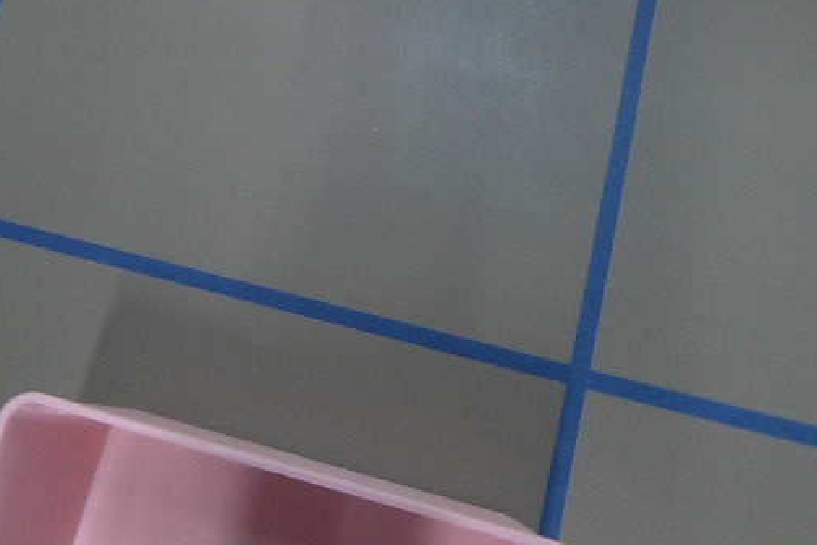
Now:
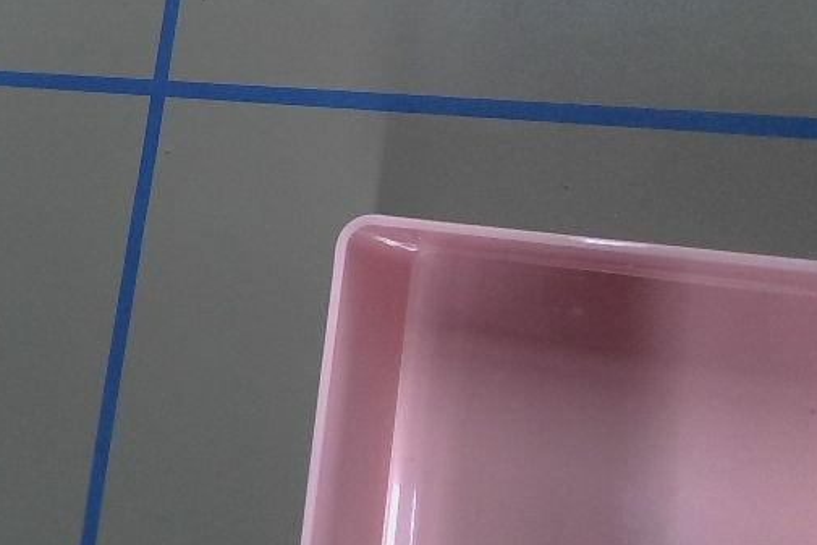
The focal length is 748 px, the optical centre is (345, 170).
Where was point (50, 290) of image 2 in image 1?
out of view
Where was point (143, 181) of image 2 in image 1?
out of view
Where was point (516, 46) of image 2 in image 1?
[249, 229]
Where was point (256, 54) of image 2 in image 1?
[11, 189]
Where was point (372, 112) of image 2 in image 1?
[108, 267]
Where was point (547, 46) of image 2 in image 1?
[275, 235]
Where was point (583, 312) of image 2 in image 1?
[257, 495]
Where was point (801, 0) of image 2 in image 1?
[487, 237]
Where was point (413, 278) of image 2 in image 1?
[109, 439]
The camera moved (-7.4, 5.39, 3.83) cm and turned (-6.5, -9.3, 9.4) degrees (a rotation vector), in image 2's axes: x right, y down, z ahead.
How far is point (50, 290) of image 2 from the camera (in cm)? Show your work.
Same point in image 1: out of view, so can't triangulate
Depth by eye ≈ 46.4 cm
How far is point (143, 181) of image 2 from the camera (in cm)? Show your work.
Same point in image 1: out of view, so can't triangulate
Depth by eye ≈ 45.5 cm
